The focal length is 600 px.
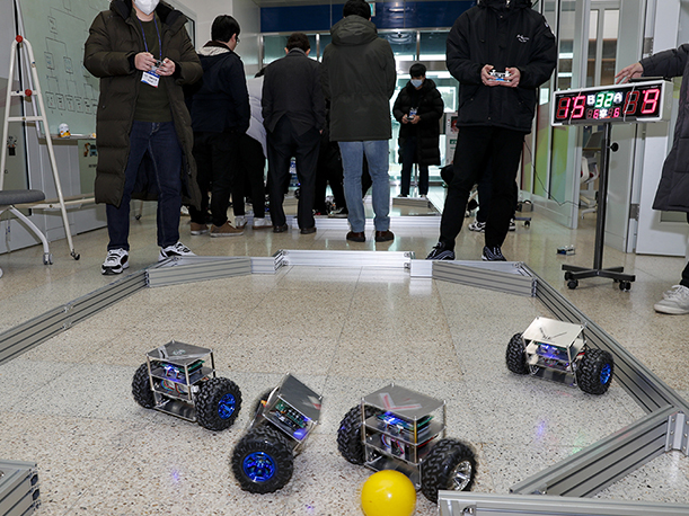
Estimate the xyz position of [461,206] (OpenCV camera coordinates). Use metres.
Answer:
(0.64, -0.28, 3.25)

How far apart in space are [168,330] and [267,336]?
15.1 inches

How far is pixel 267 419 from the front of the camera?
4.13 feet

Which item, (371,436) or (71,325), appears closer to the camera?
(371,436)

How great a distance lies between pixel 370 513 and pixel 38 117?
355 centimetres

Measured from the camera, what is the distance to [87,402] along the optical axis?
63.4 inches

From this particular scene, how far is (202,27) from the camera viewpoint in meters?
9.73

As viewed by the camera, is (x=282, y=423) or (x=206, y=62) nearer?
(x=282, y=423)

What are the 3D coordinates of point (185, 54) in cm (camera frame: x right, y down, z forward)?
(-86, -110, 325)

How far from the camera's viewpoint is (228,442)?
54.2 inches

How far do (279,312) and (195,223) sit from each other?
2.63 metres

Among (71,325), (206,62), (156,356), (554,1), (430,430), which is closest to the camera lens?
(430,430)

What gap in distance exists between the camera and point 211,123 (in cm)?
436

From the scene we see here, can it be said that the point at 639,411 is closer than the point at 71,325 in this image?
Yes

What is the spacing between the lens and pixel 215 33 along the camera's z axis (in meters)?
4.44

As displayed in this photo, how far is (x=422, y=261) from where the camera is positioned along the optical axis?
3.25m

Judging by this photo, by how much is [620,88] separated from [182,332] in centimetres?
223

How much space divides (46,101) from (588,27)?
432 centimetres

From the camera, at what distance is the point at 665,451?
1386mm

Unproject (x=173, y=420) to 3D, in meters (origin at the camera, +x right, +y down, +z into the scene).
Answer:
(-0.43, 0.41, 1.50)

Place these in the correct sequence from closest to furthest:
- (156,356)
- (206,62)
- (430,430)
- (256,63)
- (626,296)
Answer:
(430,430)
(156,356)
(626,296)
(206,62)
(256,63)

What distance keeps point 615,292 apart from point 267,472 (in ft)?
7.46

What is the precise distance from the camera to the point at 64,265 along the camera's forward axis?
360 centimetres
